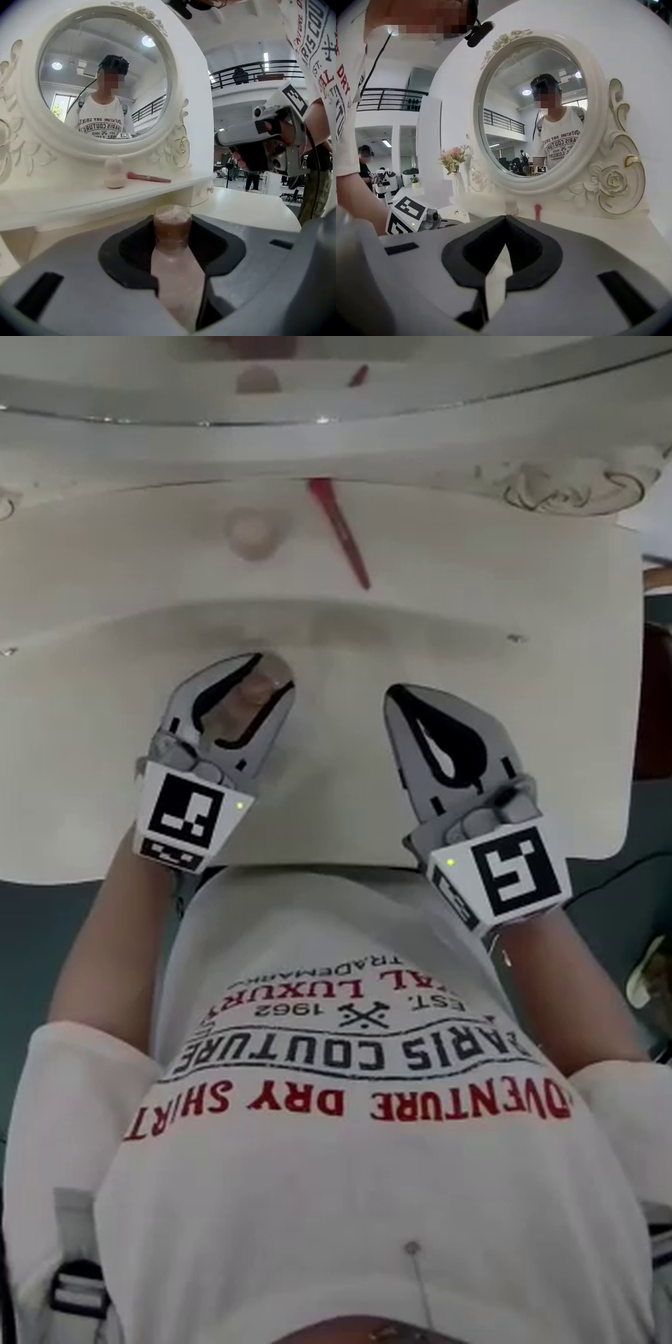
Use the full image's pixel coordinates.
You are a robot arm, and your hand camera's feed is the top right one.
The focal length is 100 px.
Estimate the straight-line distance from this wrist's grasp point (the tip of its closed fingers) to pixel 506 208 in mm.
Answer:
190

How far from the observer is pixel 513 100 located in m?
0.354

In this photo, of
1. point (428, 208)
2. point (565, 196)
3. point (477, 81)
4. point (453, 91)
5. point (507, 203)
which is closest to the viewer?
point (428, 208)

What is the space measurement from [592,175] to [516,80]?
0.437 meters

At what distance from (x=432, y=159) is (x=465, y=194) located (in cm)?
76.4

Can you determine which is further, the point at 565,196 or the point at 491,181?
the point at 491,181

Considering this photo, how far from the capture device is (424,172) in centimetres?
92.0

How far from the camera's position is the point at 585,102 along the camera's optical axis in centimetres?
18.7

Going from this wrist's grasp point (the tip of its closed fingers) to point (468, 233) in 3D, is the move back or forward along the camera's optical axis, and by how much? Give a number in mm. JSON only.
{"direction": "back", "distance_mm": 44}

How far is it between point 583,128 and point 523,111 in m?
0.219

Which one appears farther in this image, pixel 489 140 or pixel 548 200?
pixel 489 140

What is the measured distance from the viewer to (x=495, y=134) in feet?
1.402

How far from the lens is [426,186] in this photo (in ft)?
3.030

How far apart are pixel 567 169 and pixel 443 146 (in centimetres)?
110.9

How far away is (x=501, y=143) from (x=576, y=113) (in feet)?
0.947

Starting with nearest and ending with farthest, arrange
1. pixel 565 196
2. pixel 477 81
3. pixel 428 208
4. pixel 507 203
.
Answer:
pixel 428 208 < pixel 565 196 < pixel 507 203 < pixel 477 81

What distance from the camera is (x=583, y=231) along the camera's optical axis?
0.194 meters

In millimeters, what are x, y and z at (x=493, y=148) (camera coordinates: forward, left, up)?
(434, 45, 86)

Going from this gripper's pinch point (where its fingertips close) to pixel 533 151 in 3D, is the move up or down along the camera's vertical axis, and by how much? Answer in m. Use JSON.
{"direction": "up", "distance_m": 0.105}

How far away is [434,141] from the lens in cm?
99.8

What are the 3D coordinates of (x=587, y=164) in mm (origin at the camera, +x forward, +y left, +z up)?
(188, -190, 8)

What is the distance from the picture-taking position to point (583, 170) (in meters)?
0.195

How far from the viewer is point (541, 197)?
11.02 inches

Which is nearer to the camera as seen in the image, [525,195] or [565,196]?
[565,196]

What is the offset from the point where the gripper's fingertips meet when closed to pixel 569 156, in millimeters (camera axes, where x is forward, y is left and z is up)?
(102, -162, 79)

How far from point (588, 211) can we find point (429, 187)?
4.249 feet

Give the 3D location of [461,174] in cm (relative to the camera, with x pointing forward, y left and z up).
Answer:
(59.7, 27.1, -4.0)
